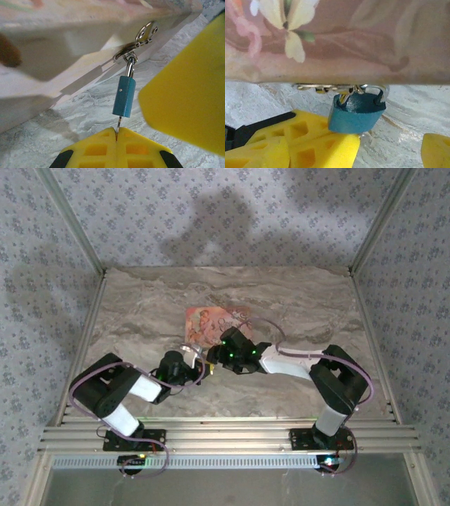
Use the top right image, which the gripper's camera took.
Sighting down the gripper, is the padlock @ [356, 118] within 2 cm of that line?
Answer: Yes.
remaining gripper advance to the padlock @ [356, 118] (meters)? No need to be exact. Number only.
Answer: 0.01
